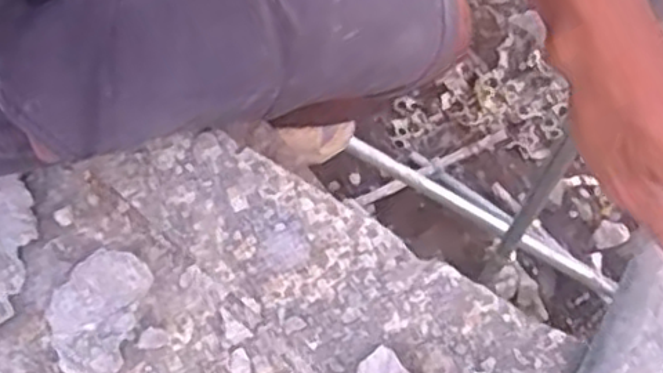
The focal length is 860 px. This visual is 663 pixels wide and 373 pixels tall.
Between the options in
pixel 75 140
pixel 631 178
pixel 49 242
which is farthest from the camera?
pixel 49 242

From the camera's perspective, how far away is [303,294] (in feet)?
1.909

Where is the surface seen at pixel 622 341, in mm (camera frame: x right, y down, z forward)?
(180, 96, 529)

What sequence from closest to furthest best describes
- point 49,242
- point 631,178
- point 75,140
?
point 631,178 → point 75,140 → point 49,242

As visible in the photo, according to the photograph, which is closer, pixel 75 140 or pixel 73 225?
pixel 75 140

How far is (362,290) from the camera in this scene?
1.915ft

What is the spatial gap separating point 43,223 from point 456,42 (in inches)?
12.81

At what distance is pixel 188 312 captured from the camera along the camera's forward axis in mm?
579

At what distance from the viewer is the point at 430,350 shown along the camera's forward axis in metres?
0.565

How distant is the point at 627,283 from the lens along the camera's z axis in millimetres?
547

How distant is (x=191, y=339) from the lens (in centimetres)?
57.0

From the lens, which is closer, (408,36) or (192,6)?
(192,6)

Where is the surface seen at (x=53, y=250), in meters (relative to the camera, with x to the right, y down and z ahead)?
(-0.190, 0.044, 0.594)

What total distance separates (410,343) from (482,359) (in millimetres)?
48

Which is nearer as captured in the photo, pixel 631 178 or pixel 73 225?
pixel 631 178

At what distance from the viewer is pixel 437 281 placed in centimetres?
58.8

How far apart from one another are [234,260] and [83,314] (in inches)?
4.09

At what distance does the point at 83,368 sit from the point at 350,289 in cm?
17.8

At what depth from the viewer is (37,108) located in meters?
0.521

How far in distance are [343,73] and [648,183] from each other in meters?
0.266

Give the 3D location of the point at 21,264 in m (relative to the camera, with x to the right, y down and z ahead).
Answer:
(-0.207, 0.052, 0.582)

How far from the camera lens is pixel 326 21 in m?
0.600

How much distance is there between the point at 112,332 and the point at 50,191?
119mm
